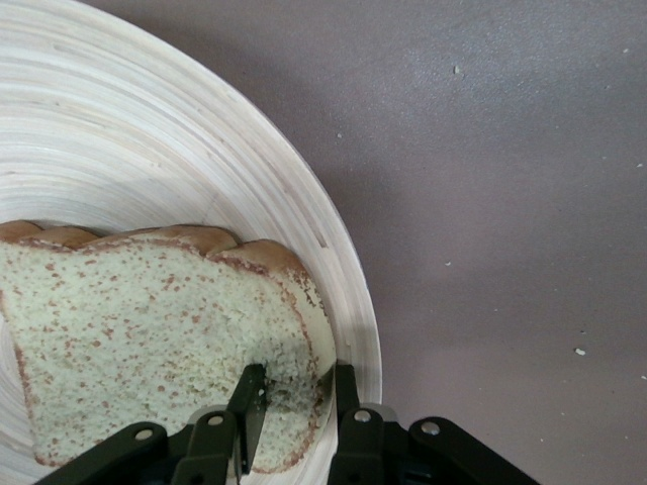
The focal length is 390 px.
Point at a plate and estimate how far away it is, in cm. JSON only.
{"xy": [124, 136], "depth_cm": 15.3}
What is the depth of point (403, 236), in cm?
18.9
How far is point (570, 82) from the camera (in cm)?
17.0
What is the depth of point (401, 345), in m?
0.20
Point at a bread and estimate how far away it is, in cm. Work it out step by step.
Pixel: (140, 325)
Endpoints: (14, 343), (334, 352)
Span in the image = √((334 − 14)² + (352 − 343)²) = 320 px
Actual span ≈ 14.1 cm
Depth = focal length × actual span ÷ span in the image = 390 × 14.1 ÷ 320 = 17.2 cm
